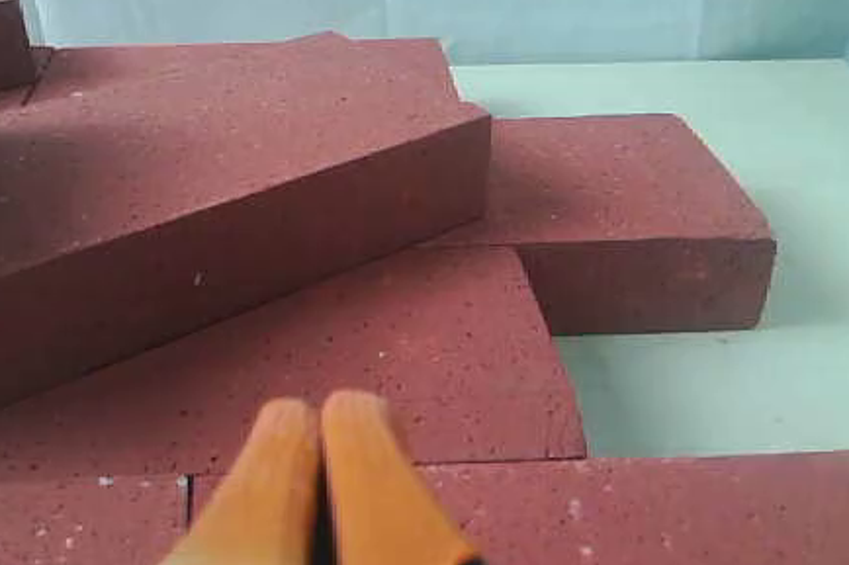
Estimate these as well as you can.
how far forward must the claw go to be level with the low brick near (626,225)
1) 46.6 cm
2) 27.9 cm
2
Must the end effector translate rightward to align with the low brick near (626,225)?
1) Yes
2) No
1
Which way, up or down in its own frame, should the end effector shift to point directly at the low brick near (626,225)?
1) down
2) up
1
